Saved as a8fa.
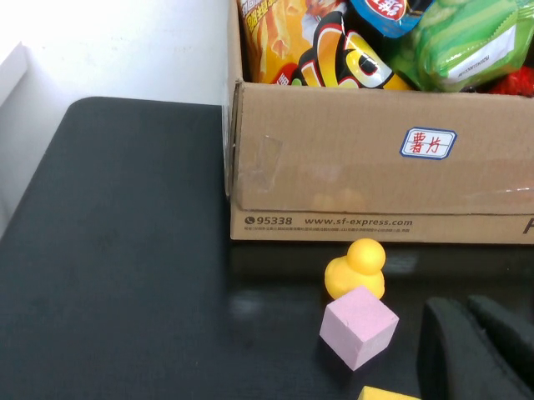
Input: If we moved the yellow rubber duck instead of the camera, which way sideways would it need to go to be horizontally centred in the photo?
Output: Left
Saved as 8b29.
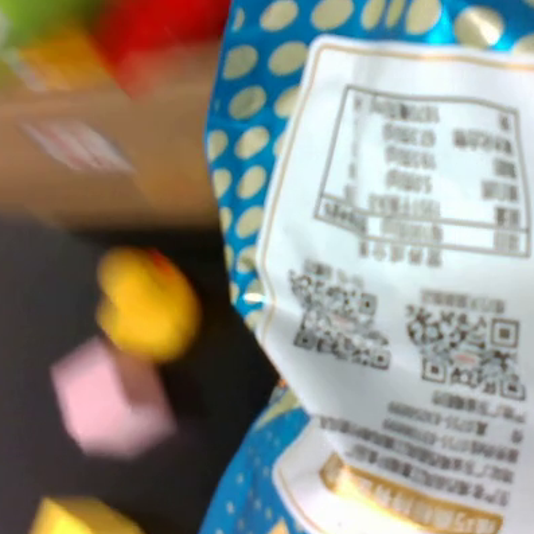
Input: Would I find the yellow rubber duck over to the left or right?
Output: Left
